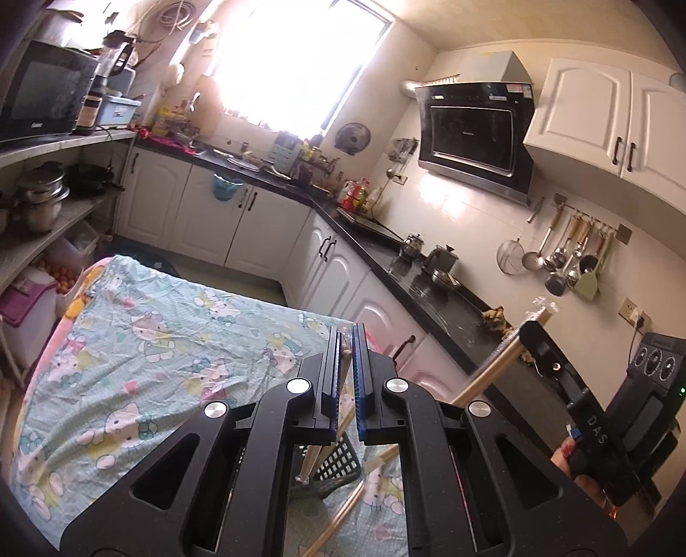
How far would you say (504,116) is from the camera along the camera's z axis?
91.7 cm

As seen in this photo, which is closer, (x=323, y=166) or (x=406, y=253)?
(x=406, y=253)

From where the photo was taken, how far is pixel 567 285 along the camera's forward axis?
80.2 centimetres

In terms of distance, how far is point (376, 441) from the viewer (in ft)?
0.214

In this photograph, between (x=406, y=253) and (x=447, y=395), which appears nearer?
(x=447, y=395)

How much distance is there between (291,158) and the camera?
199.0cm

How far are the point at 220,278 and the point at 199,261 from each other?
0.204m

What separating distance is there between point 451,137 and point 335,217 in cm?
86.4

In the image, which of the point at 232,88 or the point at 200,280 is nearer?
the point at 200,280

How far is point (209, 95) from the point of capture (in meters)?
1.464

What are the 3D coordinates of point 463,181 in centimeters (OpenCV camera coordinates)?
(73.7, -55.6, 142.0)

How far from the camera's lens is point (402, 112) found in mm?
2105

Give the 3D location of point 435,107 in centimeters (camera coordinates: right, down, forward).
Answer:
(58.0, -102.8, 133.4)

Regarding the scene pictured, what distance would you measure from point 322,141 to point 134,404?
7.181 ft

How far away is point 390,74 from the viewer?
189.9 cm

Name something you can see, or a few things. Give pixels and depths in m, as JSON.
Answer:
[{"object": "soft patterned cloth", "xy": [150, 343], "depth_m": 0.380}]

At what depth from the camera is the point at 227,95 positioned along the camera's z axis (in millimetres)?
1604

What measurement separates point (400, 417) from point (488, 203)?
4.795ft
